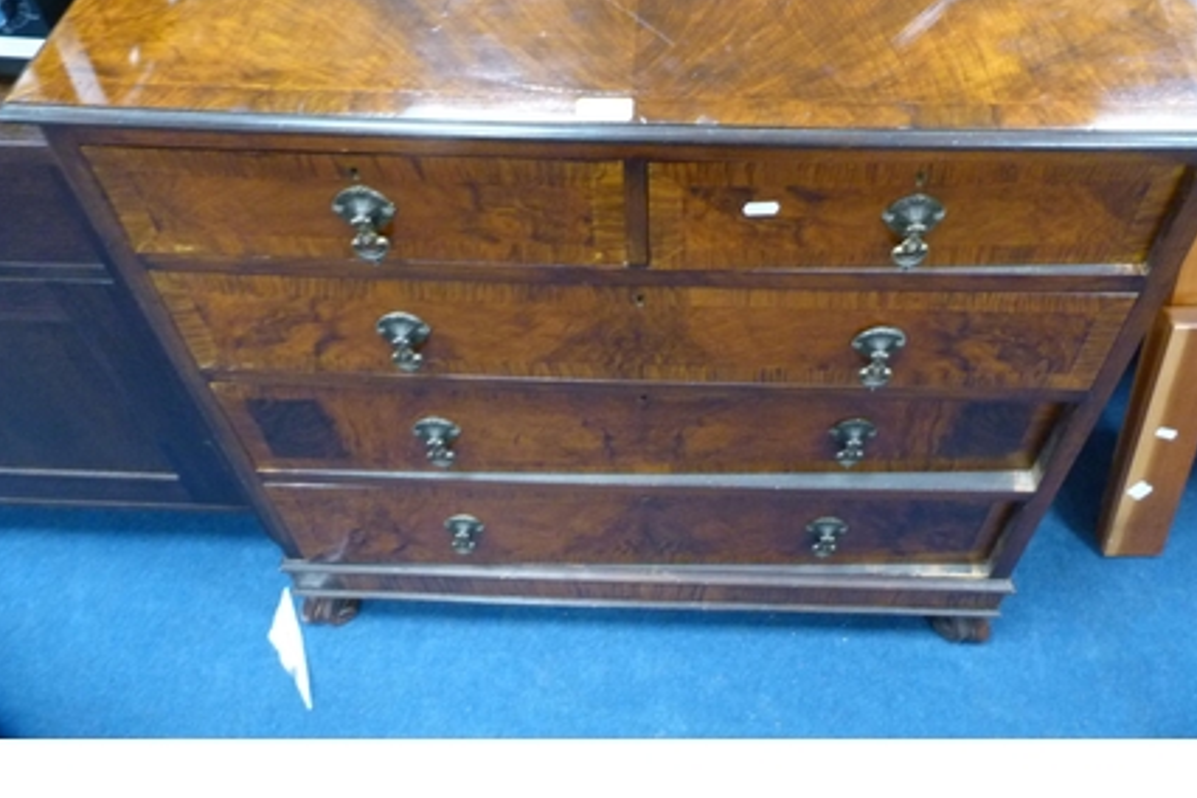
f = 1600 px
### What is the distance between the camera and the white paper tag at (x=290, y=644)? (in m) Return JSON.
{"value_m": 1.701}

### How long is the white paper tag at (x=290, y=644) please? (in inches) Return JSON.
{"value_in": 5.0}

